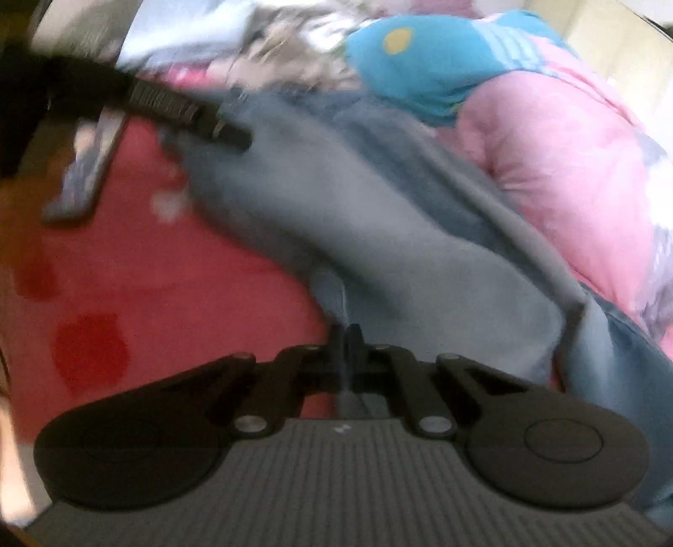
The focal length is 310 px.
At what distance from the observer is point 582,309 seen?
20.6cm

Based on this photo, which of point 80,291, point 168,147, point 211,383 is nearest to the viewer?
point 211,383

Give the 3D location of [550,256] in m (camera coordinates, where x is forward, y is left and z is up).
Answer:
(0.236, -0.185, 0.005)

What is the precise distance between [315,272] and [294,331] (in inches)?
1.61

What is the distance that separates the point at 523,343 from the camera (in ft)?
0.484

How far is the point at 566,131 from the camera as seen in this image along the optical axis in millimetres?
320

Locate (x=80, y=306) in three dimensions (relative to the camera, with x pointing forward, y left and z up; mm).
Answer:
(132, 149, -25)

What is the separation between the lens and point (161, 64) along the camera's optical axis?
1.171 feet

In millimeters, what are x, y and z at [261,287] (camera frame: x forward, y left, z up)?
(185, 48, -15)

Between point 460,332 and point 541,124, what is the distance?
1.172 ft

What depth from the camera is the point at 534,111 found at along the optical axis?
0.338 m

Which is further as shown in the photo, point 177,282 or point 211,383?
point 177,282

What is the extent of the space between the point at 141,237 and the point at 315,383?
164 mm

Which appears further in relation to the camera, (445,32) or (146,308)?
(445,32)

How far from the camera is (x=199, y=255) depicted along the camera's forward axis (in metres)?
0.185

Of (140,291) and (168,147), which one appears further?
(168,147)

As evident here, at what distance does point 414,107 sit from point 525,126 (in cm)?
20.1

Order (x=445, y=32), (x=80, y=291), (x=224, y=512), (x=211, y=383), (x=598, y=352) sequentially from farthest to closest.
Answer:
(x=445, y=32) > (x=598, y=352) > (x=80, y=291) > (x=211, y=383) > (x=224, y=512)

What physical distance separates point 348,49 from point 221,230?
594 millimetres

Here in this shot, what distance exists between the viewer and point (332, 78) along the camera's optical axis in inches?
21.78

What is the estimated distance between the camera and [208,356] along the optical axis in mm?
146

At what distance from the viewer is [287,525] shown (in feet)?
0.107
